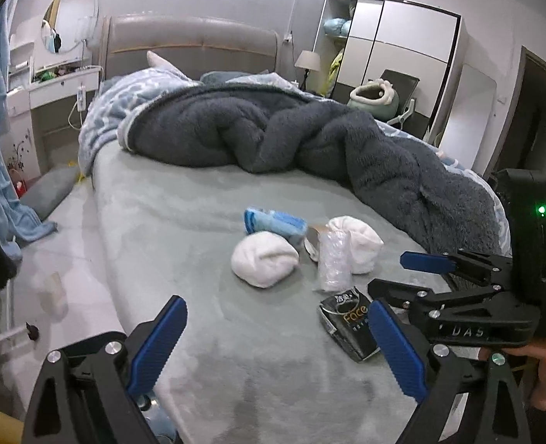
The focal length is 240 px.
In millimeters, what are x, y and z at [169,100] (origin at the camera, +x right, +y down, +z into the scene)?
(-223, -264, 431)

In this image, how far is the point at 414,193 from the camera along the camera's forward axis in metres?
0.39

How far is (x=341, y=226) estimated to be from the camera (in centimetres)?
28.8

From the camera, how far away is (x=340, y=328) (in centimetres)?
20.1

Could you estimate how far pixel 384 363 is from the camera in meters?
0.19

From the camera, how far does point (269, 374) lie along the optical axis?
0.565 feet

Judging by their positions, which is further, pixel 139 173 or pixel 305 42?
pixel 305 42

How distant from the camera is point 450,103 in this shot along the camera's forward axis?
157.8 cm

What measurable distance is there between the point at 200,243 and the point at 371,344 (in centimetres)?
22.5

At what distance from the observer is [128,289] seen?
239 mm

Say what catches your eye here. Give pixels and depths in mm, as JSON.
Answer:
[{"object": "packet", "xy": [350, 324], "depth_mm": 202}]

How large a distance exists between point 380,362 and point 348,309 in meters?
0.07

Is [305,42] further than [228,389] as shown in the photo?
Yes

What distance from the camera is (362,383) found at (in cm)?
16.9

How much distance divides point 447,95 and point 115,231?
241.7 cm

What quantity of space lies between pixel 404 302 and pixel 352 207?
305mm

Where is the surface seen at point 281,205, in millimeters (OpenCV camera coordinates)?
(14, -27, 388)

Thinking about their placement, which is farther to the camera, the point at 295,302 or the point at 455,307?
the point at 295,302
